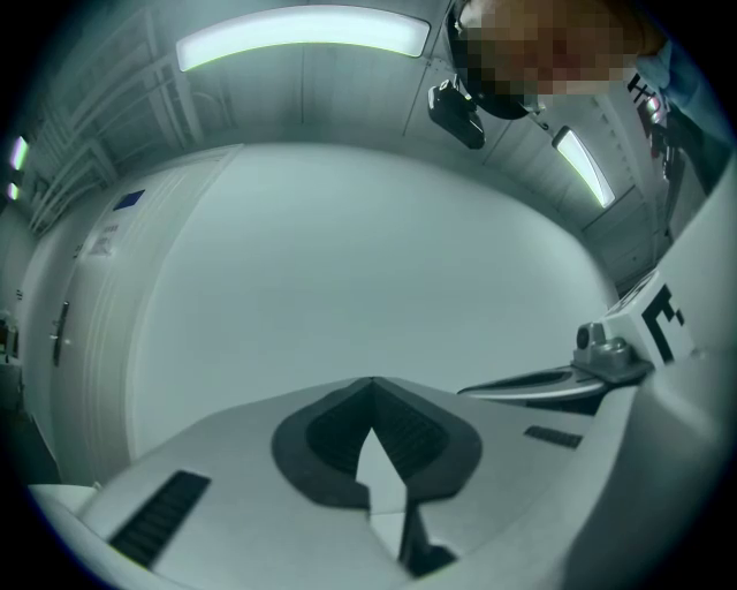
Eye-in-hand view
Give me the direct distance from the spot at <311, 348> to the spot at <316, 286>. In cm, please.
Approx. 14.7 cm.

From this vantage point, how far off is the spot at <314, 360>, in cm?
Approx. 34.1 cm.

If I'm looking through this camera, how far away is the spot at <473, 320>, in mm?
Approx. 463 mm.

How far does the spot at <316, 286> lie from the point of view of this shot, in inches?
Approx. 16.1 in.

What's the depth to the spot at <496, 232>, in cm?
Approx. 69.9 cm.

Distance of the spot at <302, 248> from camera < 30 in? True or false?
True.

